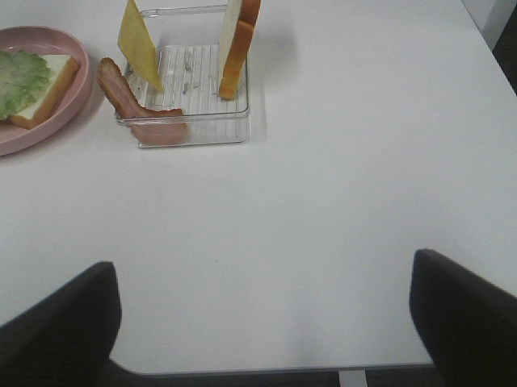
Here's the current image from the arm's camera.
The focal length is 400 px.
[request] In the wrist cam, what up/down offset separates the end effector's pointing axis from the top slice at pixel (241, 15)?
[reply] Roughly 8.0 cm up.
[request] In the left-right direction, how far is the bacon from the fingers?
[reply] It's 13.3 cm left.
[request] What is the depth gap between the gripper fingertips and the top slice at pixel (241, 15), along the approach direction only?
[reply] Around 32.2 cm forward.
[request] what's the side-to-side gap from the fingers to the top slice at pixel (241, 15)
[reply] Close to 1.0 cm left.
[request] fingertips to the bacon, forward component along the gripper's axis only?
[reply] 30.0 cm in the pointing direction.
